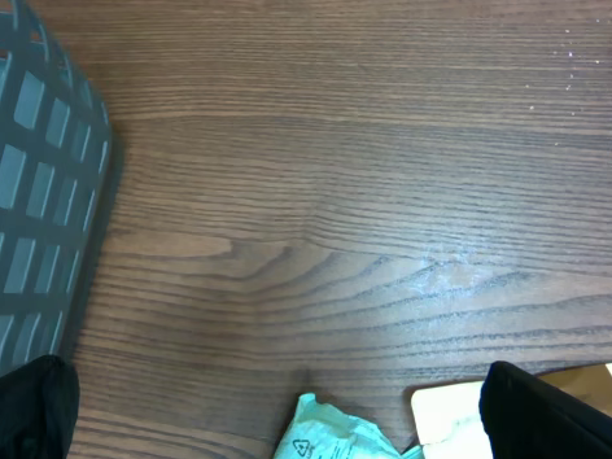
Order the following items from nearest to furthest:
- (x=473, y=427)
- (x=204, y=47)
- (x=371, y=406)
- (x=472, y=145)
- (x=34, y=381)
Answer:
(x=34, y=381) → (x=473, y=427) → (x=371, y=406) → (x=472, y=145) → (x=204, y=47)

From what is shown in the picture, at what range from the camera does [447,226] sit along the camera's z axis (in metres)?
0.274

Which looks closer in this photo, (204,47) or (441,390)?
(441,390)

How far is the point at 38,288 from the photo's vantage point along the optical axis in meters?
0.200

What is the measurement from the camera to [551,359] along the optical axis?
0.841ft

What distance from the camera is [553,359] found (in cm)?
25.6

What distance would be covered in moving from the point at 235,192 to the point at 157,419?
15.6 centimetres

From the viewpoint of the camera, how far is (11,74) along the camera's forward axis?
0.159 meters

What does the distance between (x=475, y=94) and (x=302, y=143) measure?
11.9 cm

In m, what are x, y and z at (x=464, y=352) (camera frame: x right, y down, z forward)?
(0.095, 0.074, 0.260)

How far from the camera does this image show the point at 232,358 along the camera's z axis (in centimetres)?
26.6

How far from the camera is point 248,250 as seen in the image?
277 millimetres

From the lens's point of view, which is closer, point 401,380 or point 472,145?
point 401,380

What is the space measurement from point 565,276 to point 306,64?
0.217m

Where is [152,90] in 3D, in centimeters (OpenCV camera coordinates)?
(-11.3, -10.3, 30.2)

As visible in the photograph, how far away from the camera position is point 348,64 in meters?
0.297

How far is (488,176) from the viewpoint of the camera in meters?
0.278

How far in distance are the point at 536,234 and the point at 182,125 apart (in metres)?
0.245

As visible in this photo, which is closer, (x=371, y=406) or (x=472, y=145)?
(x=371, y=406)

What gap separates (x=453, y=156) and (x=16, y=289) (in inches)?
10.23

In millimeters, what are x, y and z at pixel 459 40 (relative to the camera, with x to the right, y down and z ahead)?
(105, -129, 296)

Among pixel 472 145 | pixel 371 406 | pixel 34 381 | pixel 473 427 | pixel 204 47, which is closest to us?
pixel 34 381

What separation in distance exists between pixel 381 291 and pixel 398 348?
0.118 feet
